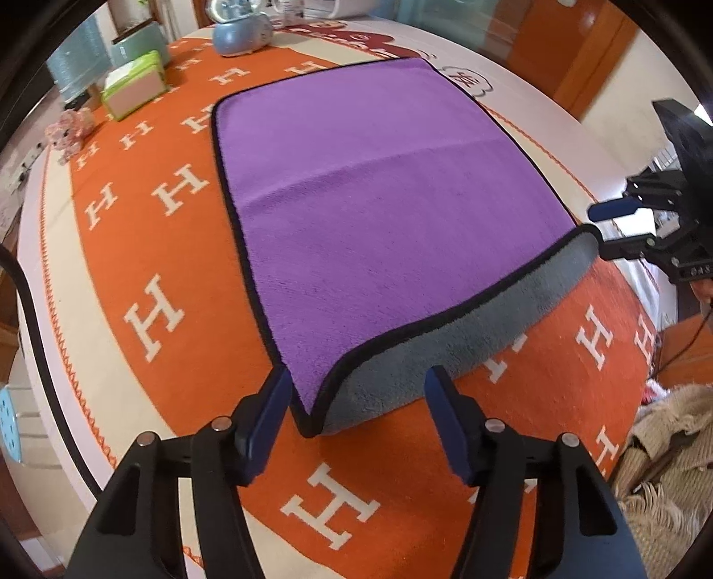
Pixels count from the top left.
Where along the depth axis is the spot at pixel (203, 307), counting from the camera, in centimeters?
The spot at pixel (203, 307) sits about 16.1 cm away.
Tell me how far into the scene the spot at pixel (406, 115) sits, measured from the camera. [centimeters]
Maybe 22.0 cm.
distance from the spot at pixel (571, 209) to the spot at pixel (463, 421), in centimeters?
27.4 cm or so.
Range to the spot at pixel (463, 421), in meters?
0.077 m.
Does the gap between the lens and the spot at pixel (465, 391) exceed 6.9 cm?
yes
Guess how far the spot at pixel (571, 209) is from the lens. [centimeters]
The spot at pixel (571, 209) sits about 21.1 cm away.
